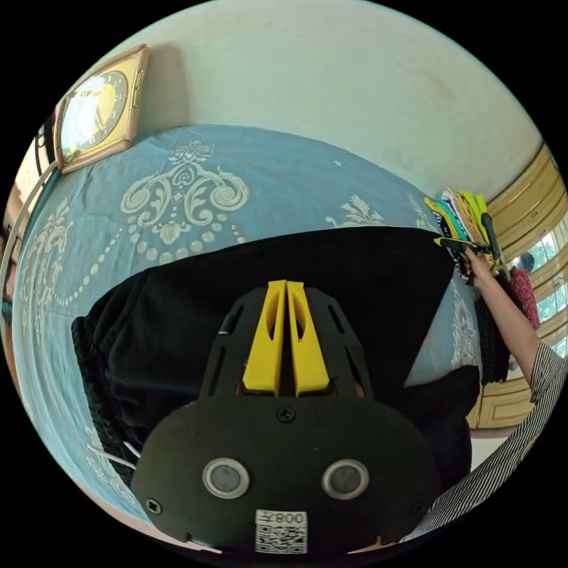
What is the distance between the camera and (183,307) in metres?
0.21

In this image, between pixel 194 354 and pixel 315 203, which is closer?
pixel 194 354

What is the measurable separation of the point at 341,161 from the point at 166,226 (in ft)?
2.29

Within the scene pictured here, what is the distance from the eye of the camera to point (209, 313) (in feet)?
0.73

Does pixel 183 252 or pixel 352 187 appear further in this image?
pixel 352 187

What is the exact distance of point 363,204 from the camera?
0.49m

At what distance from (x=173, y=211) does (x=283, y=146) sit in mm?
469

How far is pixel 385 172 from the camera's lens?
0.70m

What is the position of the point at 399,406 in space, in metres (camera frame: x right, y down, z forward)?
(0.244, 0.254, 0.256)

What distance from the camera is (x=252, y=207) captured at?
35.1 centimetres

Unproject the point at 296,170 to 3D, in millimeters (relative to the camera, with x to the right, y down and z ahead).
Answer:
(31, -375, 446)

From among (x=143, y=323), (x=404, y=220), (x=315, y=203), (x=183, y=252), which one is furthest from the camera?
(x=404, y=220)

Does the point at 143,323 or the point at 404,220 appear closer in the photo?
the point at 143,323

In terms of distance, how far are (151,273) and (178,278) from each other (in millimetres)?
49

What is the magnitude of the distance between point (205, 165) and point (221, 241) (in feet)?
0.91

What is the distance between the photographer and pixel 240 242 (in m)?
0.32

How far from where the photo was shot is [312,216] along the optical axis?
393 millimetres

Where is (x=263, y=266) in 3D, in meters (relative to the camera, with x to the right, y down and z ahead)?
(-0.038, -0.038, 0.273)

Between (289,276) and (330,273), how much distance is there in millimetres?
84

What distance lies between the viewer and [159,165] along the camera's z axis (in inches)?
12.50

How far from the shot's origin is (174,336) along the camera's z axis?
0.20 m

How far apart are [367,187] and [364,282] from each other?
475mm

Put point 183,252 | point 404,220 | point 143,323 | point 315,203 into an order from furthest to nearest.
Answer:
point 404,220, point 315,203, point 183,252, point 143,323
